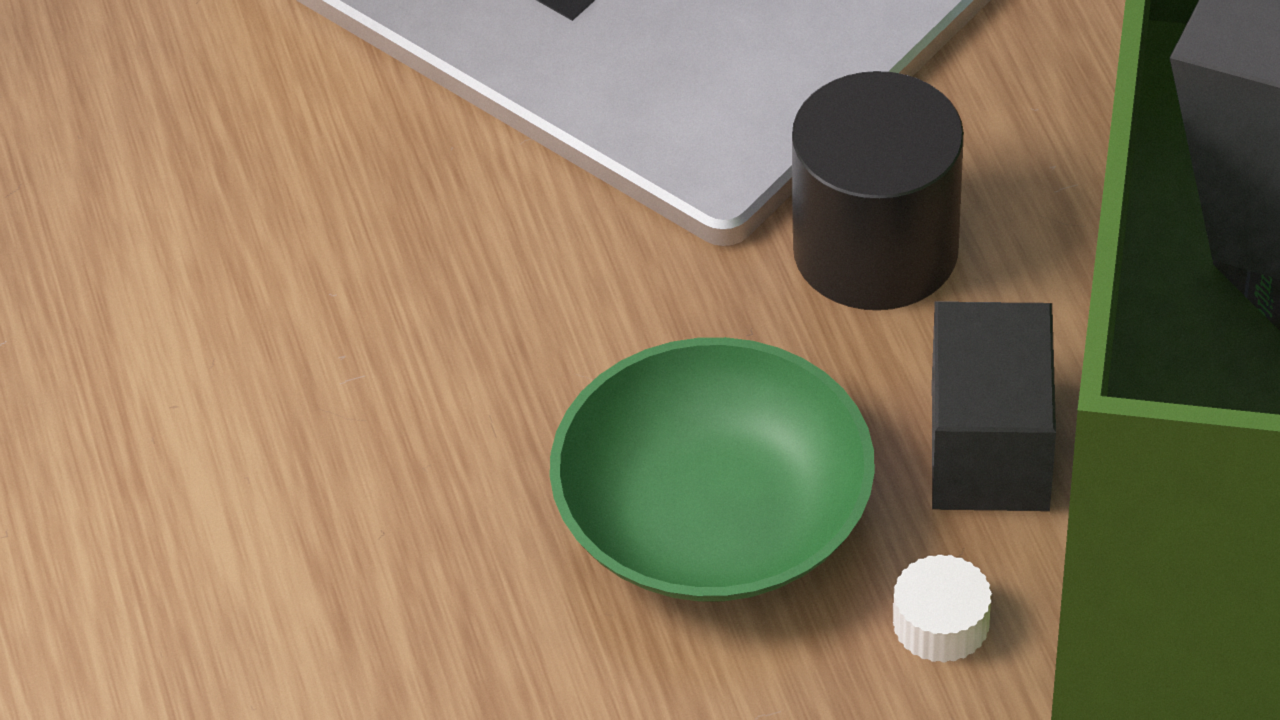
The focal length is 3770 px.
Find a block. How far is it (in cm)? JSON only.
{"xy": [993, 406], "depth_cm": 108.1}
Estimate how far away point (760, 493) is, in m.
1.11
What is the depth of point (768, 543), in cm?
109.7
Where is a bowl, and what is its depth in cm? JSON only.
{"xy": [712, 468], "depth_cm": 111.5}
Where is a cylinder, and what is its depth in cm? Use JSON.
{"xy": [876, 189], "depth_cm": 111.6}
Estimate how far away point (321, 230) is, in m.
1.18
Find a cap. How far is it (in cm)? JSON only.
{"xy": [942, 608], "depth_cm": 106.8}
